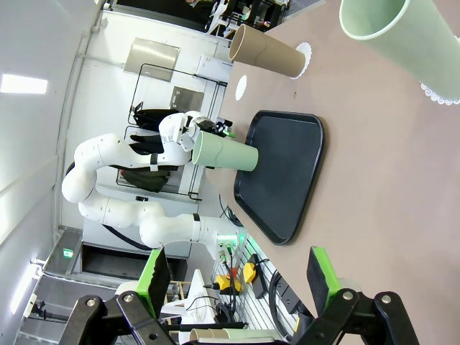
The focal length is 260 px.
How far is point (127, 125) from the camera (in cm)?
391.8
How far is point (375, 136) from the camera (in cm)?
33.0
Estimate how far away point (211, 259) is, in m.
3.420
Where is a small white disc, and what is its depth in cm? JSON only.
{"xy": [242, 86], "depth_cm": 89.3}
